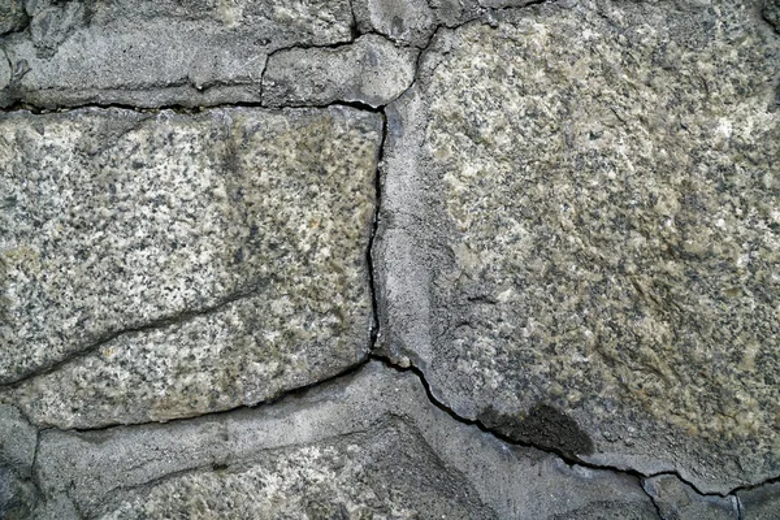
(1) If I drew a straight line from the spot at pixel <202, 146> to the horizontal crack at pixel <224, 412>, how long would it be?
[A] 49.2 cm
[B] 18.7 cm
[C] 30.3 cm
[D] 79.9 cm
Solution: B
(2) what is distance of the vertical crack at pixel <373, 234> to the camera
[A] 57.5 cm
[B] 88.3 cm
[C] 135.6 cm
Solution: B
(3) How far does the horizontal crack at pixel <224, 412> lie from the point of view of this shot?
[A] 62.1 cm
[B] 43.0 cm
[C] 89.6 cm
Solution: C
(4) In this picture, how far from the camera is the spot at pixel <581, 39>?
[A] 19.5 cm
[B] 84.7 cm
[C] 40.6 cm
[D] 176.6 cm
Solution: B
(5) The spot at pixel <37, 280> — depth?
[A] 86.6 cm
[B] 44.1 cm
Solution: A
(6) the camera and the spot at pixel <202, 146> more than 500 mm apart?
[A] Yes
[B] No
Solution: A
